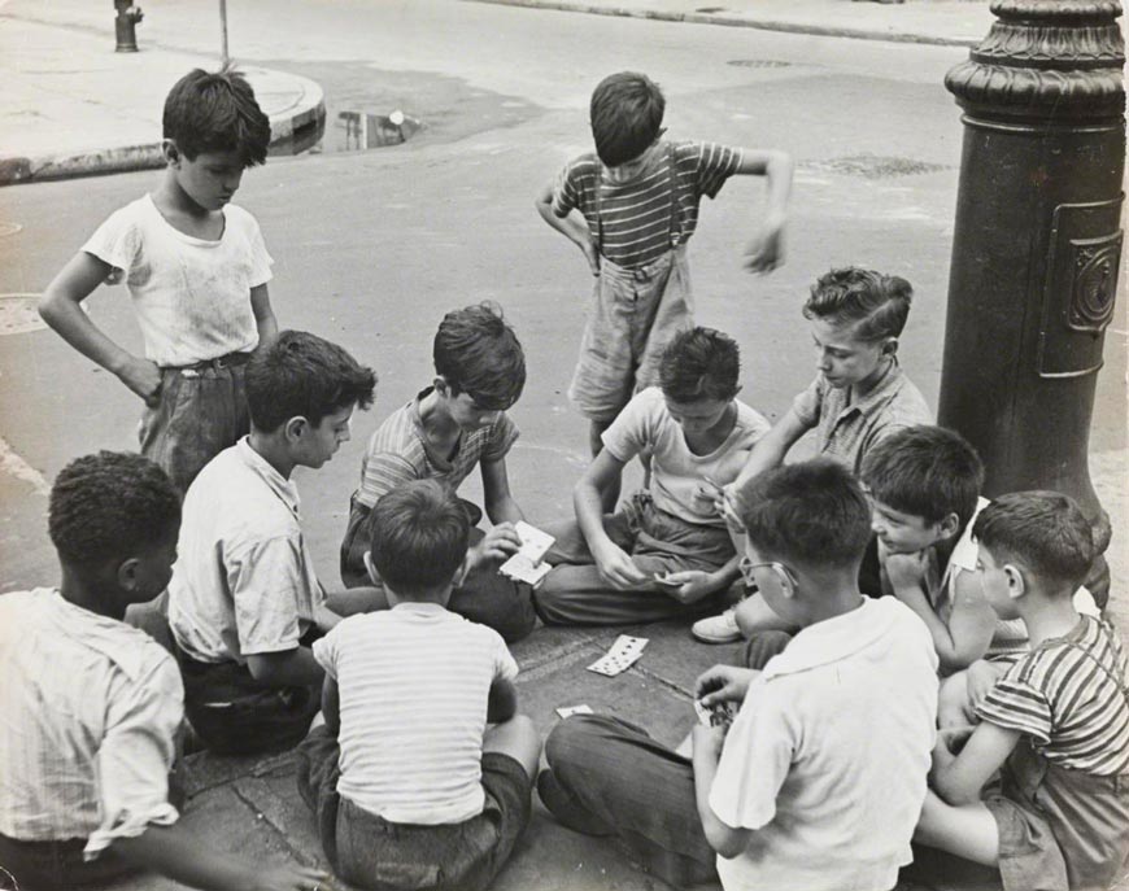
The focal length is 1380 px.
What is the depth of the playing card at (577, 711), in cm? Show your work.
Opposite edges: (556, 713), (591, 708)
Actual size ~ 9.8 cm
Size in pixels = sqrt((591 - 556)**2 + (713 - 708)**2) = 35 px
Distance = focal length * actual size / size in pixels = 1380 * 9.8 / 35 = 386.4 cm
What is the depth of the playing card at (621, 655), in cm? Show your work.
Opposite edges: (587, 670), (648, 639)
Actual size ~ 20.6 cm
Size in pixels = sqrt((648 - 587)**2 + (670 - 639)**2) = 68 px
Distance = focal length * actual size / size in pixels = 1380 * 20.6 / 68 = 418.1 cm
